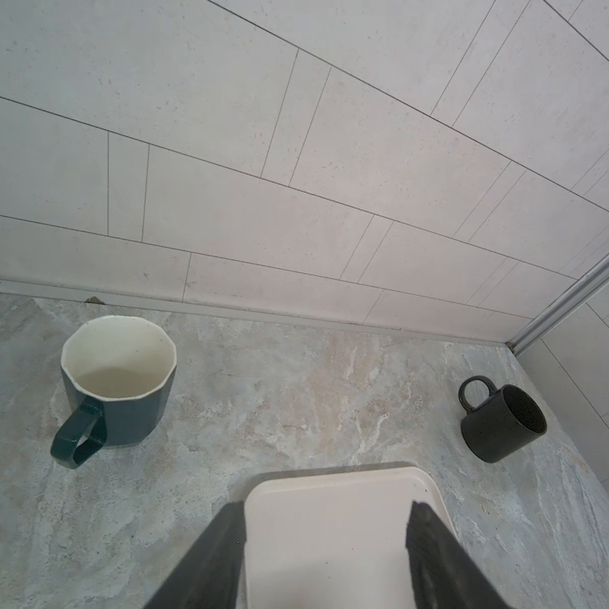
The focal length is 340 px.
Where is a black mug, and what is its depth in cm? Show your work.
Pixel: (499, 426)
Endpoints: (462, 432), (526, 394)
Apparent size = √((526 - 462)² + (432 - 394)²) = 74 px
True size ≈ 11.7 cm
Depth = focal length · true size / apparent size = 340 · 11.7 / 74 = 53.8 cm
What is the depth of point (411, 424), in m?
0.537
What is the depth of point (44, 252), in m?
0.417
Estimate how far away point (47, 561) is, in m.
0.274
